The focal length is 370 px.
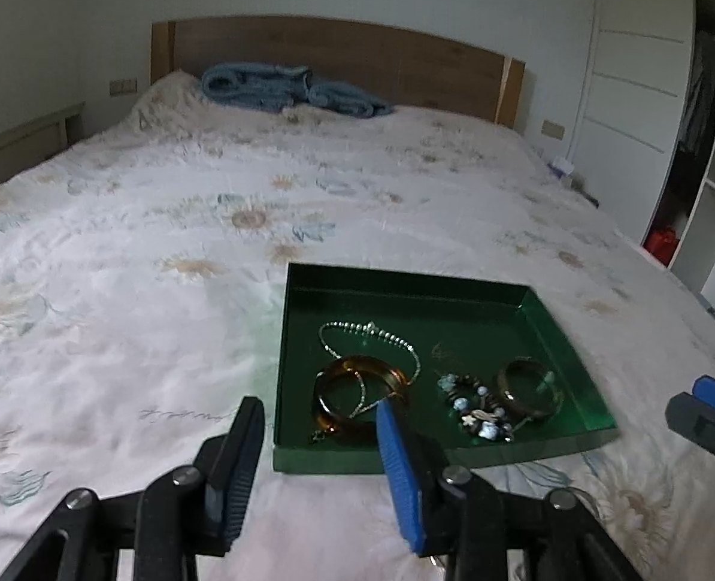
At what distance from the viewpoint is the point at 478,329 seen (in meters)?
0.395

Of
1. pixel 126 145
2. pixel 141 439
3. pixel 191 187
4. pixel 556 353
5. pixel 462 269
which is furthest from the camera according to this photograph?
pixel 126 145

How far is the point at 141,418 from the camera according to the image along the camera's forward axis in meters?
0.232

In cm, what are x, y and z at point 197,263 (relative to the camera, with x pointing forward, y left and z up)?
(41.1, 19.0, 3.4)

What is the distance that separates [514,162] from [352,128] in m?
0.624

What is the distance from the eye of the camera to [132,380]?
0.848 ft

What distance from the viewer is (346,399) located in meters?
0.287

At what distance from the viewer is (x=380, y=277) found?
406mm

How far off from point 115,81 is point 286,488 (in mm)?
2093

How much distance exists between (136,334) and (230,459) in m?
0.282

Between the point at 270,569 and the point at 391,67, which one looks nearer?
the point at 270,569

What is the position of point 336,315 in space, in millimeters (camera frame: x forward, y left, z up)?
(375, 22, -26)

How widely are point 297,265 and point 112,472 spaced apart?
26.9 centimetres

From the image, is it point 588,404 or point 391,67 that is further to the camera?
point 391,67

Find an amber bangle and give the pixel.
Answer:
[360,394]

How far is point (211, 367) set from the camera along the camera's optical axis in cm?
28.8

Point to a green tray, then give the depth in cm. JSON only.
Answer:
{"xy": [511, 327], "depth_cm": 40.9}

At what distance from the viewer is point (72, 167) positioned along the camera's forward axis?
26.99 inches

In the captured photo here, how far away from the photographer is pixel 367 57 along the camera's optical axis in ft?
4.851
